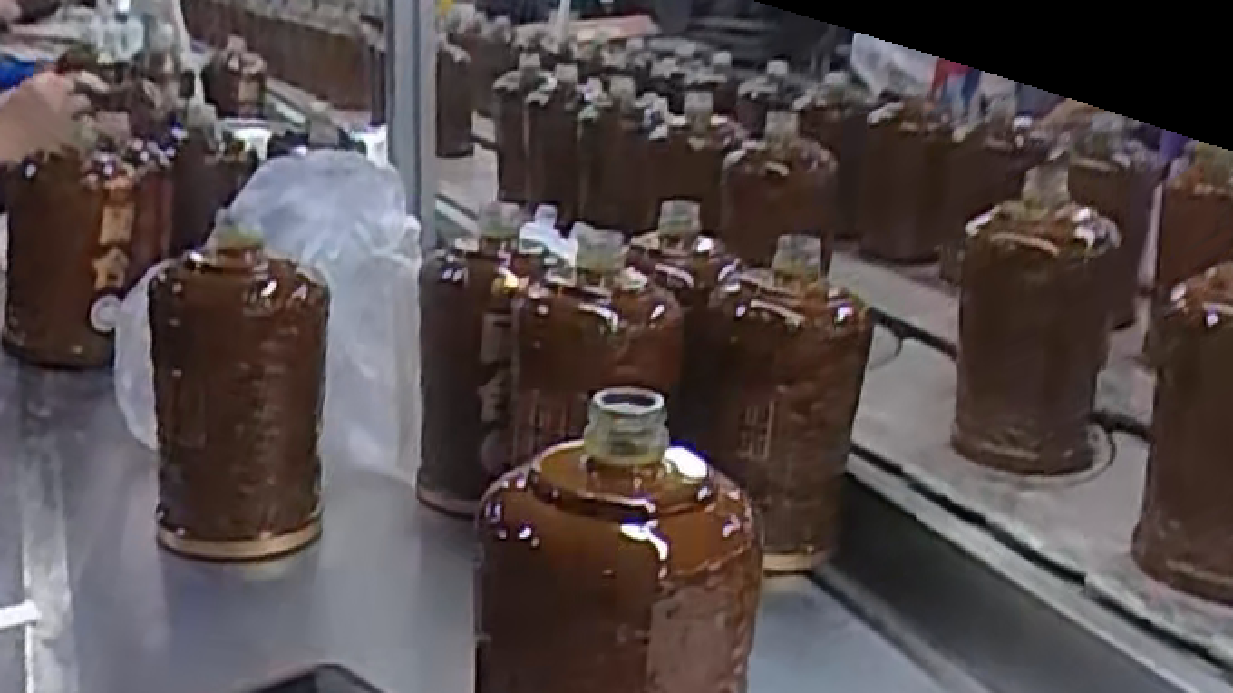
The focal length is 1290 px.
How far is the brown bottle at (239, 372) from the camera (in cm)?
69.3
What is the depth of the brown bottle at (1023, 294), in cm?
81.7
